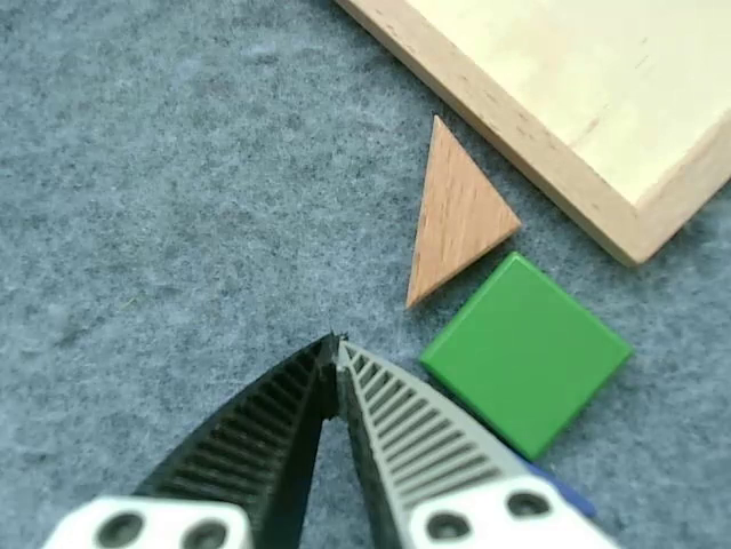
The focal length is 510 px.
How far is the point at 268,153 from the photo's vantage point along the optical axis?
13.7 cm

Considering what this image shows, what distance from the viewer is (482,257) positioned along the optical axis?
0.419 feet

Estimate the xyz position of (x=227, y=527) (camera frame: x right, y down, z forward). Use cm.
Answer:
(-1.8, 3.3, 6.9)

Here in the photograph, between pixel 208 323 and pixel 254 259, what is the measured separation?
0.021 metres

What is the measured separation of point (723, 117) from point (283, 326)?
11.7 cm

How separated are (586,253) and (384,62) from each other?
0.070m

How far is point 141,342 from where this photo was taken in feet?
0.452

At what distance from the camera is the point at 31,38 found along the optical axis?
0.149m

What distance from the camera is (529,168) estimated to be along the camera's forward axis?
124 millimetres

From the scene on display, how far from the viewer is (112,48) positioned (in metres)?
0.145

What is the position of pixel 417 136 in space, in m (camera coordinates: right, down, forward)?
(0.014, -0.036, 0.132)

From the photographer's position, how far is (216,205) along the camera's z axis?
0.452 ft

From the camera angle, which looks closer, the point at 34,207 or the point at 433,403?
the point at 433,403

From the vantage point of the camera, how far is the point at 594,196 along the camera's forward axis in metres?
0.120

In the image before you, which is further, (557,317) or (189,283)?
(189,283)

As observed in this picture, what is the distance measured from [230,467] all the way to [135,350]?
0.066 metres

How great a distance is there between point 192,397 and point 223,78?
0.085 metres

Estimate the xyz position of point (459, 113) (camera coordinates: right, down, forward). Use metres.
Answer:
(0.024, -0.041, 0.130)

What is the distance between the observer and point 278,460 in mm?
87

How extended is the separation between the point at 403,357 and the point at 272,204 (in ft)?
0.172

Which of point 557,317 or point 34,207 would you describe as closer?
point 557,317
